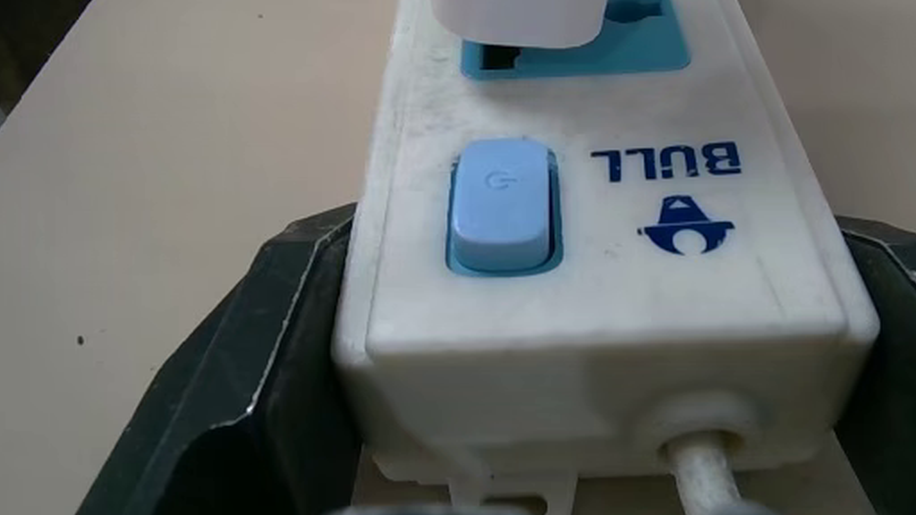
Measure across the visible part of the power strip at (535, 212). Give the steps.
Real size ≈ 5.6 cm
Endpoints: (346, 278), (790, 123)
Apparent size = √((790 − 346)² + (278 − 123)²) = 470 px
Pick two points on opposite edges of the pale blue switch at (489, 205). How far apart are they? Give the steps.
Real size ≈ 1.1 cm
Endpoints: (451, 205), (550, 205)
Apparent size = 550 − 451 = 99 px
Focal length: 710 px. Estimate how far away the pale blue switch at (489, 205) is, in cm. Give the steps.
Distance = focal length × real size ÷ apparent size = 710 × 1.1 ÷ 99 = 7.9 cm
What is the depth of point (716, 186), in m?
0.079
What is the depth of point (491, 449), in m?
0.079
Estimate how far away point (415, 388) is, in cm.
7.0
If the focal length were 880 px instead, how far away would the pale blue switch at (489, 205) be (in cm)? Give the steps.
Distance = focal length × real size ÷ apparent size = 880 × 1.1 ÷ 99 = 9.8 cm
